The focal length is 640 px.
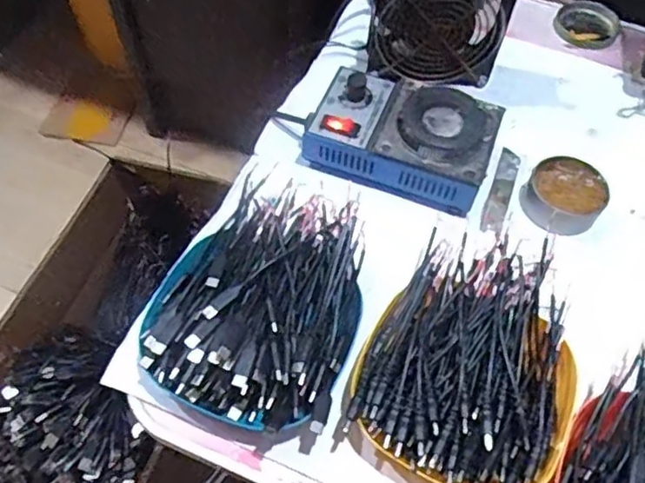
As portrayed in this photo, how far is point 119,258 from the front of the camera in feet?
3.06

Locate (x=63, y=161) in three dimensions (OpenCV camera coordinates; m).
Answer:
(-0.539, -0.167, 1.331)

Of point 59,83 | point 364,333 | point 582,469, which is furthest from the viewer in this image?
point 59,83

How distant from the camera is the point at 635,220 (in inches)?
21.32

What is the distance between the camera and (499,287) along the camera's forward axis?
0.43m

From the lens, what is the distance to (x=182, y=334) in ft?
1.36

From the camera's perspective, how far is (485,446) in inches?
14.96

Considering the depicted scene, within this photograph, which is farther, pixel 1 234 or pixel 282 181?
pixel 1 234

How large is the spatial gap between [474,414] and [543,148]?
28.9cm

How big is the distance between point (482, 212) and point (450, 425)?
211 mm

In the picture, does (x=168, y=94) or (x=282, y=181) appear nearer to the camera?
(x=282, y=181)

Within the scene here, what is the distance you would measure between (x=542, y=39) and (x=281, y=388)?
1.534 ft

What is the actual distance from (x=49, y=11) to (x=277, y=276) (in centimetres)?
113.0

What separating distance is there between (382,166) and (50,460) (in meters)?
0.49

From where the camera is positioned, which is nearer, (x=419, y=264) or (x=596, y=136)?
(x=419, y=264)

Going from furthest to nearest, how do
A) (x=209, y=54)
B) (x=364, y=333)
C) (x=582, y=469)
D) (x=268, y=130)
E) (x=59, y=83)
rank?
(x=59, y=83) > (x=209, y=54) > (x=268, y=130) > (x=364, y=333) > (x=582, y=469)

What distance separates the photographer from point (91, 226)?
0.90 m

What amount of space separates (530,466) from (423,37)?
1.224ft

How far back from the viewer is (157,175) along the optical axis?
0.93 meters

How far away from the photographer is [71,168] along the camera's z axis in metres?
1.35

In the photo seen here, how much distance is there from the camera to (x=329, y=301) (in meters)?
0.44

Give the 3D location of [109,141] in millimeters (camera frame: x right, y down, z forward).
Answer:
(-419, -198, 1260)

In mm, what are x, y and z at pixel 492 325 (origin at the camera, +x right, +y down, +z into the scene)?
(112, 56, 423)
